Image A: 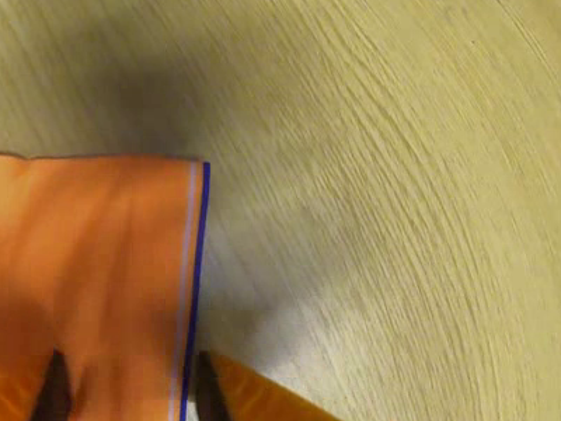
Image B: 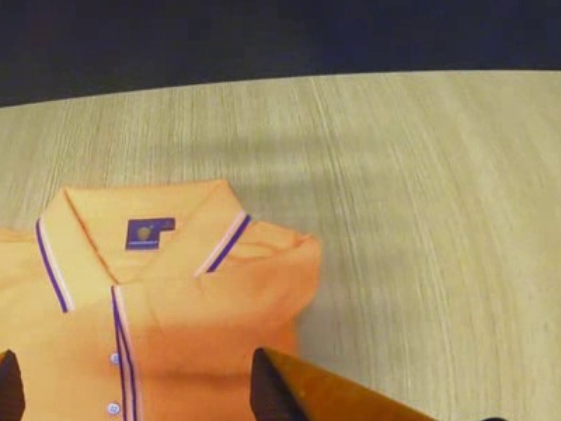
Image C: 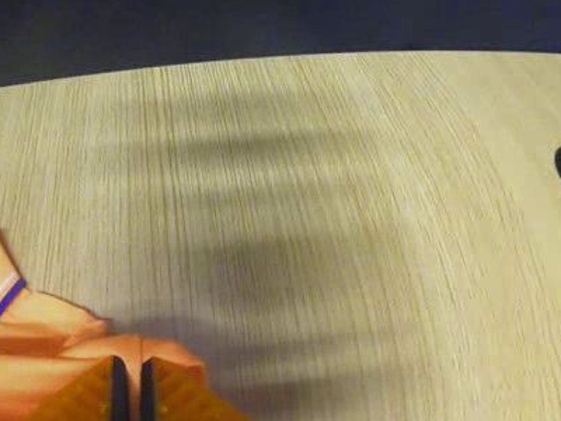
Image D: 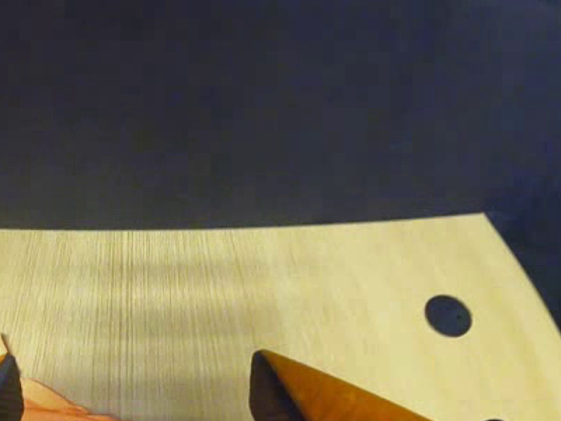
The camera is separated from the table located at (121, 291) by thirty-five centimetres.
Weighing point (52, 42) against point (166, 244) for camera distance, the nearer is point (52, 42).
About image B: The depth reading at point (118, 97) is forty-four centimetres.
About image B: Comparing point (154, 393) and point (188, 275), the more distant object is point (188, 275).
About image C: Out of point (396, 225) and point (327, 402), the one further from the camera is point (396, 225).
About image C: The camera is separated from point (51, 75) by twenty-eight centimetres.
